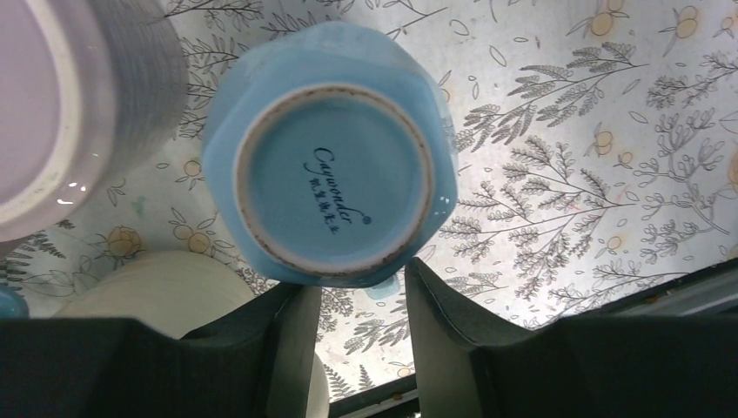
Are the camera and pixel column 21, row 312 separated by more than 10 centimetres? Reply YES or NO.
YES

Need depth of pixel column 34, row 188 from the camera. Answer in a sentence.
The distance from the camera to pixel column 34, row 188 comes out to 10.4 centimetres.

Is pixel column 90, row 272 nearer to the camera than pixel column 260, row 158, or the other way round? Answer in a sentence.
For pixel column 260, row 158 versus pixel column 90, row 272, closer to the camera is pixel column 260, row 158.

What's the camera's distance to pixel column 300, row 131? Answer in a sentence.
Pixel column 300, row 131 has a depth from the camera of 8.2 centimetres.

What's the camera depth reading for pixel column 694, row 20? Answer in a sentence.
Pixel column 694, row 20 has a depth from the camera of 19.3 centimetres.

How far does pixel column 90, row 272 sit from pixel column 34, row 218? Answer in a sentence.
Measured in 3D, the distance from pixel column 34, row 218 to pixel column 90, row 272 is 11.4 centimetres.

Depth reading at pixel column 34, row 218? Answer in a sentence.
The distance from the camera to pixel column 34, row 218 comes out to 10.9 centimetres.

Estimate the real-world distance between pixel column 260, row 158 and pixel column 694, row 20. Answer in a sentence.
The distance separating pixel column 260, row 158 and pixel column 694, row 20 is roughly 23.8 centimetres.

